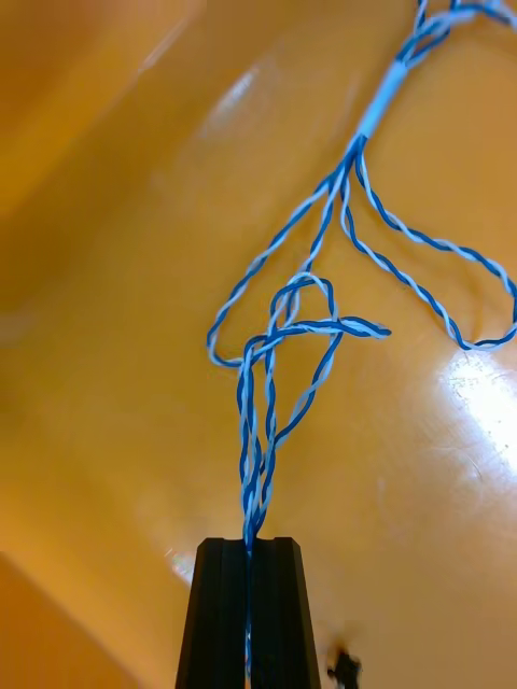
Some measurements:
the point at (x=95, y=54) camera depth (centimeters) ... 11.5
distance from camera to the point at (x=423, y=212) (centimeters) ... 11.7
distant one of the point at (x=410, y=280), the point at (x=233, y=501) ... point at (x=233, y=501)
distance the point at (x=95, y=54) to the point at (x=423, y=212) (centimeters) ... 10.0
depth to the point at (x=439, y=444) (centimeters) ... 13.1
